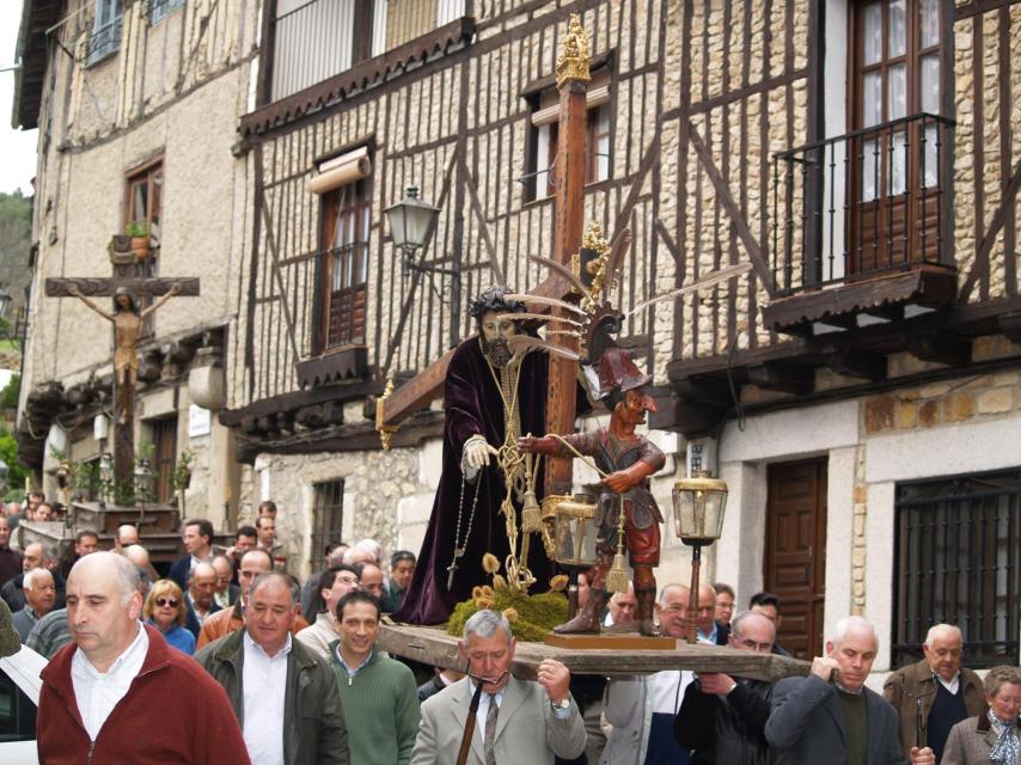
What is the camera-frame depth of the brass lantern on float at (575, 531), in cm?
1013.5
